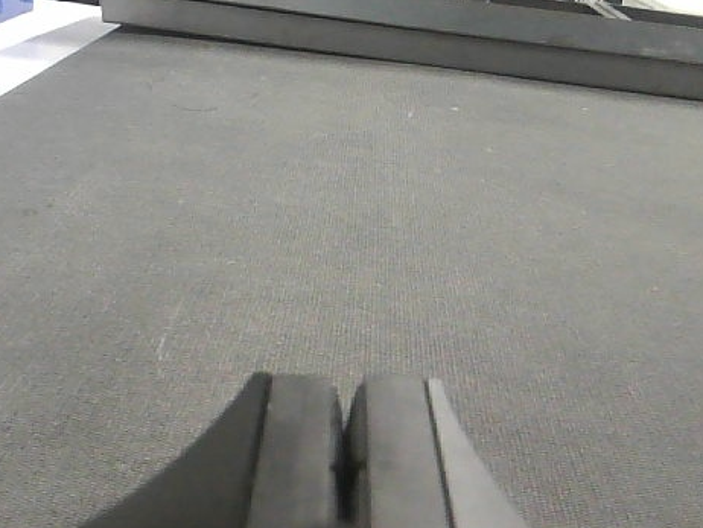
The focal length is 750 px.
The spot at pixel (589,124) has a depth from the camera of 81.5 cm.
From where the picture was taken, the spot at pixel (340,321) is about 39.5 cm away.
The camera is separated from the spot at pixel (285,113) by 72.5 cm.
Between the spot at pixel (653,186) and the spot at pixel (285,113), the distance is 34.0 cm.
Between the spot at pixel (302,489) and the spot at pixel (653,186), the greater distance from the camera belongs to the spot at pixel (653,186).
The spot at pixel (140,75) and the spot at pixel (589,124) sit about 48.0 cm from each other.
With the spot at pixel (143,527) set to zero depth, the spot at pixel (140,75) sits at 71.3 cm.
